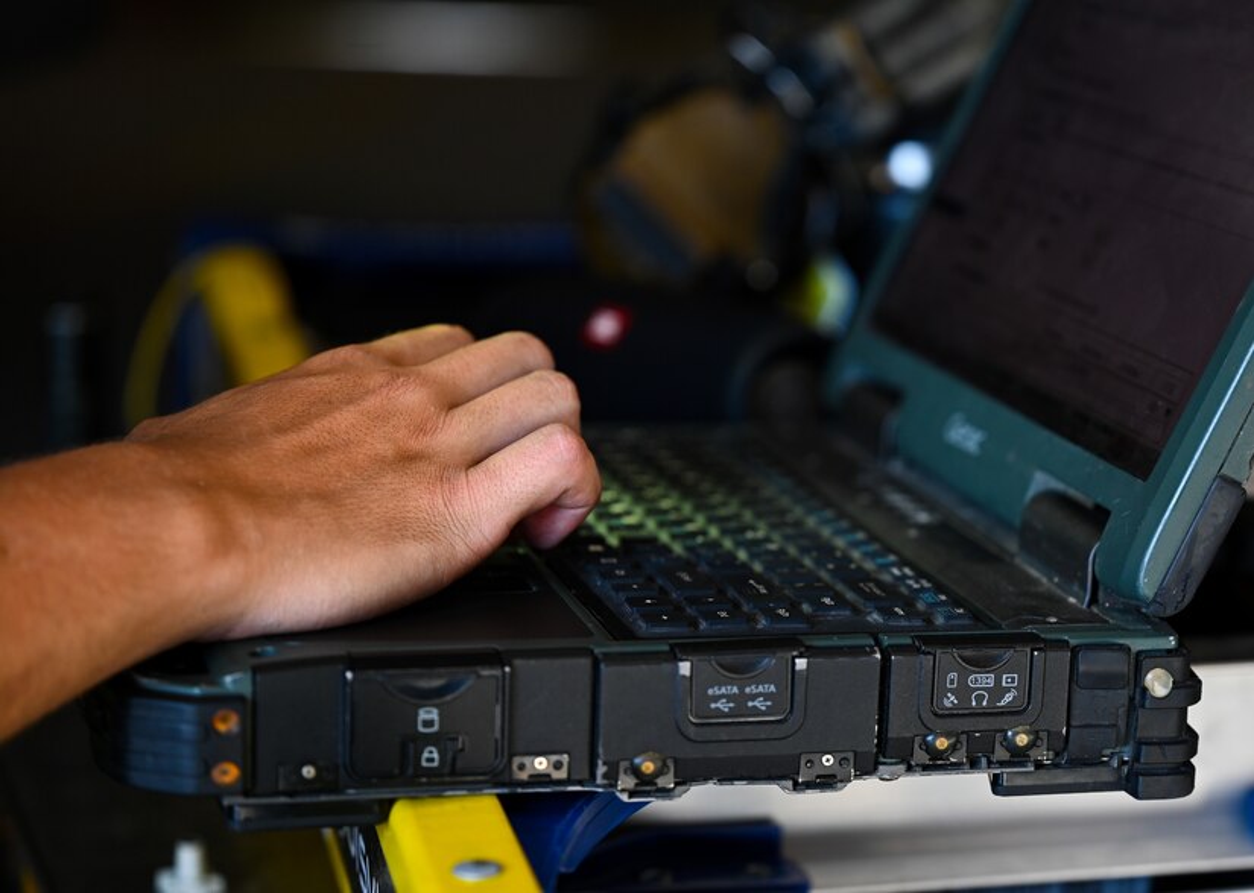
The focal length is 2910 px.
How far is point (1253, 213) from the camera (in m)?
0.839
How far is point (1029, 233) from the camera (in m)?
0.974
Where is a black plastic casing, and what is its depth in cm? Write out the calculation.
Pixel: (643, 725)
Opposite edges: (96, 740), (1198, 694)
Span in pixels = √((1198 − 96)² + (740 − 694)²) = 1103 px
Actual span ≈ 29.0 cm
Distance = focal length × actual span ÷ span in pixels = 2910 × 29.0 ÷ 1103 = 76.5 cm
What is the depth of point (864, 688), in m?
0.777
